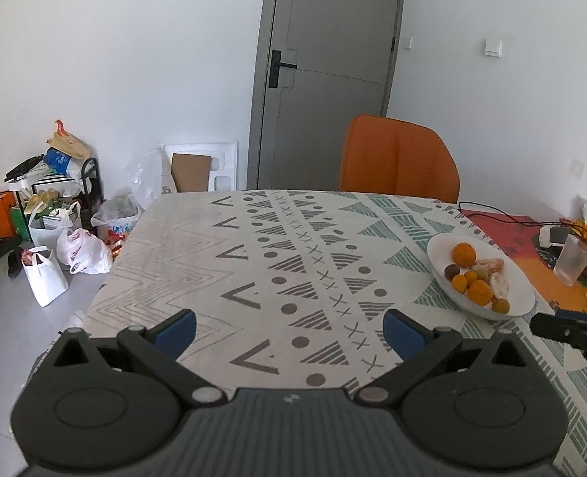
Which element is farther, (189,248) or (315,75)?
(315,75)

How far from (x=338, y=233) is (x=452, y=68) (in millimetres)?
1262

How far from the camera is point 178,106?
4.743 ft

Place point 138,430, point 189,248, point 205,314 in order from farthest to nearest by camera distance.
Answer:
point 189,248 > point 205,314 > point 138,430

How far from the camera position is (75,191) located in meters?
1.317

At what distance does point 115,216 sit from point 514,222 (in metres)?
1.813

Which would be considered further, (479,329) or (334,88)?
(334,88)

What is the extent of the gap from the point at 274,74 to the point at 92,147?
121.8 cm

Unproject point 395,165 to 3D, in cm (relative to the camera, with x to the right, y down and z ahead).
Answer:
(34.3, -24.5, 89.4)

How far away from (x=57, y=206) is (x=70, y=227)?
0.225 m

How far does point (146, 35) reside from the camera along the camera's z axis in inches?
45.63

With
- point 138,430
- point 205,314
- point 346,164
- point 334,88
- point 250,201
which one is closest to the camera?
point 138,430

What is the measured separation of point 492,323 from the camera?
0.316 m

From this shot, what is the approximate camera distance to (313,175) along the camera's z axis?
184.2cm

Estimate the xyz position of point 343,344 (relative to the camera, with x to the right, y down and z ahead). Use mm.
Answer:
(52, 111, 280)

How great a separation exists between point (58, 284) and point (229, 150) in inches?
48.81

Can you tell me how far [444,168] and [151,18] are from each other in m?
1.694

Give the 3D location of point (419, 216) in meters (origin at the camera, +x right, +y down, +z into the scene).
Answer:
(0.268, -0.048, 0.563)

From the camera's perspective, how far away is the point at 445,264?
409 millimetres

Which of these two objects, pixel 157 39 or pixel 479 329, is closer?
pixel 479 329

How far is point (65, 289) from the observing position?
3.579 ft

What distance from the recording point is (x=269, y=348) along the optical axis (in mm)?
266

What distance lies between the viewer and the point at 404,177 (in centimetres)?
91.0
